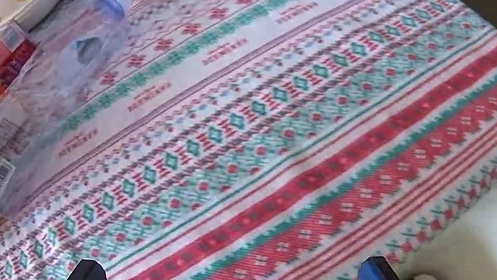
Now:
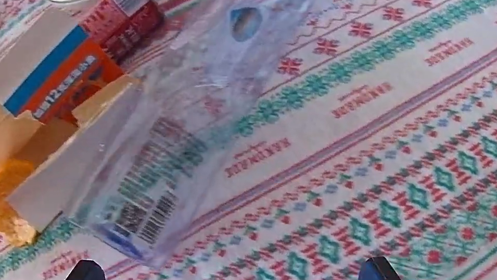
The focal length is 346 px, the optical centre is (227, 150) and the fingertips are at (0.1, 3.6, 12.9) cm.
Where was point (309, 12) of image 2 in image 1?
[132, 36]
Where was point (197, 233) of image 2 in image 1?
[37, 197]
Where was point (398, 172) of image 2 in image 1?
[160, 146]
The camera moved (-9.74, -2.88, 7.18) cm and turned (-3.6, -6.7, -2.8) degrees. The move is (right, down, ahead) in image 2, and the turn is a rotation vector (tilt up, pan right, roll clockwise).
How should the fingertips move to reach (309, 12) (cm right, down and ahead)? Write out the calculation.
Same point in image 1: (132, 36)
Lens distortion: too large to triangulate
Depth ≈ 20.3 cm
Right of the camera ≈ 5.2 cm
Down from the camera ≈ -8.7 cm
Offset = (right, down, depth) - fingertips = (5.2, -8.7, 20.3) - (0.1, 3.6, 12.9) = (5.1, -12.3, 7.4) cm
Would the fingertips close on that exact spot? no
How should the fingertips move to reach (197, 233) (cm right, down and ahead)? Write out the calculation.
Same point in image 1: (37, 197)
Lens distortion: too large to triangulate
Depth ≈ 16.8 cm
Right of the camera = (x - centre x) · depth / focal length = (197 - 227) · 16.8 / 346 = -1.5 cm
Down from the camera = (y - centre y) · depth / focal length = (233 - 150) · 16.8 / 346 = 4.0 cm
Offset = (right, down, depth) - fingertips = (-1.5, 4.0, 16.8) - (0.1, 3.6, 12.9) = (-1.6, 0.4, 3.9) cm
Would the fingertips close on that exact spot? no
